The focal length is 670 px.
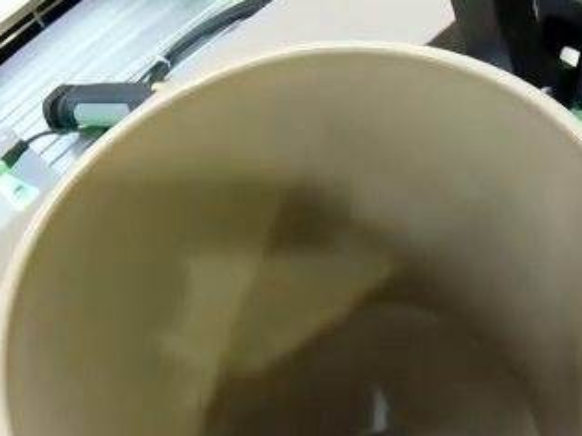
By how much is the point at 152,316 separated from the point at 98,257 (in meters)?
0.019

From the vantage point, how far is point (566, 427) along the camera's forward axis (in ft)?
0.396

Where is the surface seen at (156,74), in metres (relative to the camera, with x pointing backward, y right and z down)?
(-0.681, -0.142, -0.149)

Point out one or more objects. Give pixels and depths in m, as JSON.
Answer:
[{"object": "upright cup", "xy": [333, 342], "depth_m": 0.156}]

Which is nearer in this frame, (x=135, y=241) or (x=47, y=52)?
(x=135, y=241)

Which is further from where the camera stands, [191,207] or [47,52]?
[47,52]

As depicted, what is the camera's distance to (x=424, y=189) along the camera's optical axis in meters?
0.128

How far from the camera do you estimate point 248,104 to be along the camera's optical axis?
0.120m

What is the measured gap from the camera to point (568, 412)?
118 mm

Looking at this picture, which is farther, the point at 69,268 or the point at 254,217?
the point at 254,217

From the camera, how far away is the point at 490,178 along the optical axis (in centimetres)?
11.4

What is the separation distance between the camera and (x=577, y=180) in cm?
9.4

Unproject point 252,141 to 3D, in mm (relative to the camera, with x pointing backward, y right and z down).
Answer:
(-124, -7, -14)

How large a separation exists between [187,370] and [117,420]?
0.025 metres

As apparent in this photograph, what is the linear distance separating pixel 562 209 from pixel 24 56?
86.7 centimetres

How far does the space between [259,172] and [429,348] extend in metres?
0.062

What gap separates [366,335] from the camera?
0.156 meters

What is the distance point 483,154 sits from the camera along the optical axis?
0.369 ft
